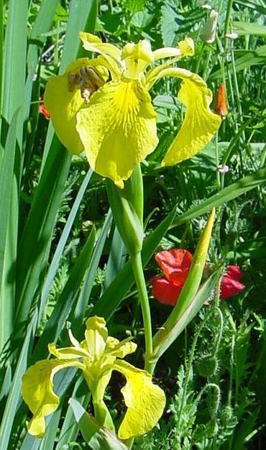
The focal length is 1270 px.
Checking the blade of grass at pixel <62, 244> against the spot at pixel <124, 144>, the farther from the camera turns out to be the blade of grass at pixel <62, 244>.
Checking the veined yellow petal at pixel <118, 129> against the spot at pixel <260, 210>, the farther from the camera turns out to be the spot at pixel <260, 210>.
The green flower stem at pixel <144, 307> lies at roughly 68 centimetres from the camera.
